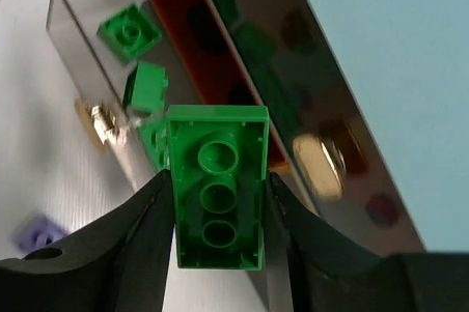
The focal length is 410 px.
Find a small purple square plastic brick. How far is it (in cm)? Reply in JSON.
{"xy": [42, 232], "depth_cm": 32.4}
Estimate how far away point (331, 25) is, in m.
0.205
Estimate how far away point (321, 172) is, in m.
0.231
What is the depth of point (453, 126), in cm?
24.2
